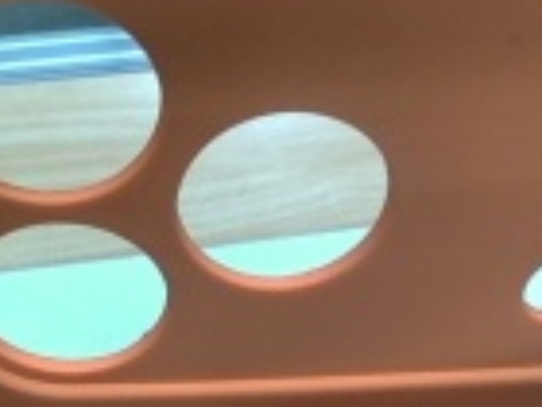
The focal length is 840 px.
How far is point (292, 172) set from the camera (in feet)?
1.10

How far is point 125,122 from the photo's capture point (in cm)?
33.8

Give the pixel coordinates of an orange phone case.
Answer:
(346,292)

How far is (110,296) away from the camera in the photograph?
270 mm

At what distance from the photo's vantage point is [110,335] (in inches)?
10.35

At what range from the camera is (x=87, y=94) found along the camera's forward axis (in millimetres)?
345

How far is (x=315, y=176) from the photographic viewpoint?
13.18 inches

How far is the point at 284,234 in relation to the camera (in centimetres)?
31.7

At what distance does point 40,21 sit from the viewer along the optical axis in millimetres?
1272
